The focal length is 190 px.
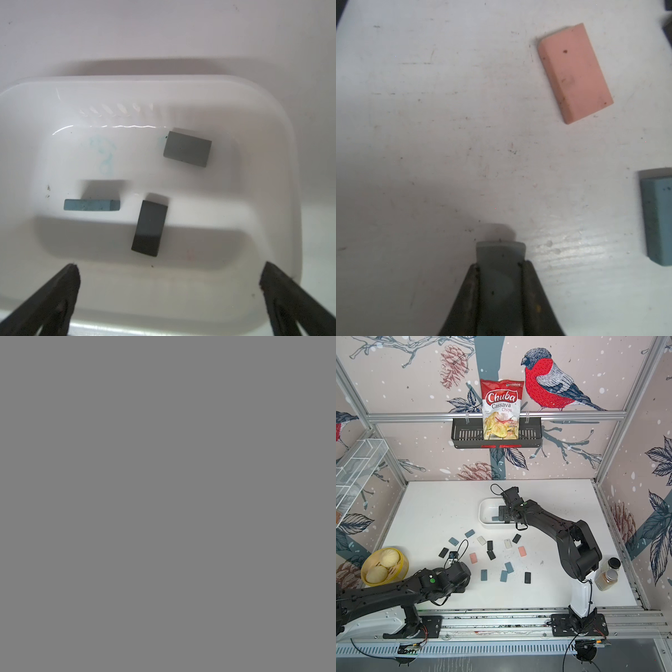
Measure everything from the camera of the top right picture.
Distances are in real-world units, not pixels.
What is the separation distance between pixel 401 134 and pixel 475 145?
1.58 inches

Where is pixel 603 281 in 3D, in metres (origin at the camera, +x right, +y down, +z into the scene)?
(0.056, 0.060, 0.110)

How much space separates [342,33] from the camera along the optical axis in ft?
0.313

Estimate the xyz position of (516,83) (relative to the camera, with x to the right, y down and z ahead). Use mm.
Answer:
(7, -44, 104)

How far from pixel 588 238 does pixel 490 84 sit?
0.320 ft

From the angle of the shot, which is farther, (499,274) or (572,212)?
(572,212)

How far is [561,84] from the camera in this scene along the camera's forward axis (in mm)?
99

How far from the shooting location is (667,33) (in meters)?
0.112

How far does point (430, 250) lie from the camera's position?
0.331ft

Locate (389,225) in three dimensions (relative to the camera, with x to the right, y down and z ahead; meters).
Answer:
(-0.061, 0.028, 0.099)

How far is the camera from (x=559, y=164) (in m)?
0.107

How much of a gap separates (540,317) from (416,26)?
0.136 m

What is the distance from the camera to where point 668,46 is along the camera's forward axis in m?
0.113

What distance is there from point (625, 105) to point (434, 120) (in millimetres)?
108

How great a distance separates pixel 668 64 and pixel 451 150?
0.441ft

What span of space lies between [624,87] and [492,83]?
0.076m

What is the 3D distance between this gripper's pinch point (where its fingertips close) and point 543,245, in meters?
0.029

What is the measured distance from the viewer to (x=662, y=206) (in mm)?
105

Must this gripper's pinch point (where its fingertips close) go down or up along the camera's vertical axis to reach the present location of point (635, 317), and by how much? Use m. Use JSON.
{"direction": "down", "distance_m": 0.031}

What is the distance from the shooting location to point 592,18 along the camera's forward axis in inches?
4.27

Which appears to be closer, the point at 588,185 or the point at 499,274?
the point at 499,274

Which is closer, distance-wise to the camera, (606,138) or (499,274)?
(499,274)

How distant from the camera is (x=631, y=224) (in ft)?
0.367

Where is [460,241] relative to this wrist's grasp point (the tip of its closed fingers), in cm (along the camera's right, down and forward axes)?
(-2.0, -1.1, 0.6)

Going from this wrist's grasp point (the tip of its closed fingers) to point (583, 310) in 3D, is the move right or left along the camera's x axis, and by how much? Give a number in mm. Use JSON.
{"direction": "right", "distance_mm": 48}
